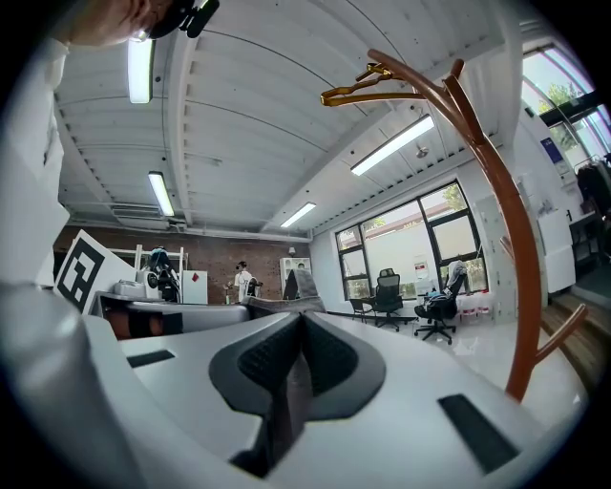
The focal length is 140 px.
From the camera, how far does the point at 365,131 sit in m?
1.42

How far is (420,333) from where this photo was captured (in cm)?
179.6

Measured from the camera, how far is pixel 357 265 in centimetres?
416.3

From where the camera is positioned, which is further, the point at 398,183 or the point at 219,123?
the point at 398,183

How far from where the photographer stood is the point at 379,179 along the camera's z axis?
2.70 metres

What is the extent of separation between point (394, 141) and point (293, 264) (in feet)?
13.51

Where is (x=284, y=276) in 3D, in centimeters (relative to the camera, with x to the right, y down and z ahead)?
(-64.3, 108.3, 443.0)

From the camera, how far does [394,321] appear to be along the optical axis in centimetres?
271.4

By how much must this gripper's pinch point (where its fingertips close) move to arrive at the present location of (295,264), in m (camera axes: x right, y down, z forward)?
(-0.324, 0.679, 4.626)

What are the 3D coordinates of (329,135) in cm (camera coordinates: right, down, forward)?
(33.2, -145.6, 168.4)

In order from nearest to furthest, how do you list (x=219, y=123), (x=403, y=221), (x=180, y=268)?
(x=219, y=123) < (x=180, y=268) < (x=403, y=221)

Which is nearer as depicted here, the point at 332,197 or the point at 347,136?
the point at 347,136

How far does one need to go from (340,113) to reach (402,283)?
3603 mm

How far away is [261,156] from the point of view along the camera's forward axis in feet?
6.29

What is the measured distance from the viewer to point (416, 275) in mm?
2331

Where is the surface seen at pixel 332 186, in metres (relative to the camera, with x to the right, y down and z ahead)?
(0.575, -1.169, 2.899)

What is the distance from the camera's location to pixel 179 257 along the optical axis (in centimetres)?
284.4

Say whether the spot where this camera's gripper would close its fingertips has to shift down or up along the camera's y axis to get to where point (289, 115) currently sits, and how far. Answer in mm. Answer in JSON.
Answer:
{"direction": "up", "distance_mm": 1541}

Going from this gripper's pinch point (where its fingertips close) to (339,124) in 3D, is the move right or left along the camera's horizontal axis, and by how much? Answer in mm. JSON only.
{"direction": "right", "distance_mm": 444}

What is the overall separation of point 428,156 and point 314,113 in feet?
7.41

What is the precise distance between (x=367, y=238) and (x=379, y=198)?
1205 mm

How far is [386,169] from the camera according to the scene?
2.40 metres

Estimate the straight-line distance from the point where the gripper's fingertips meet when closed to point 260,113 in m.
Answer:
1.99

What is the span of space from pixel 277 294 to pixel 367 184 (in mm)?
3919

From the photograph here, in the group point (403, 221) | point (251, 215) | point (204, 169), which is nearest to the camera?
point (204, 169)

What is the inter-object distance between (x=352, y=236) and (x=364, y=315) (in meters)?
2.32
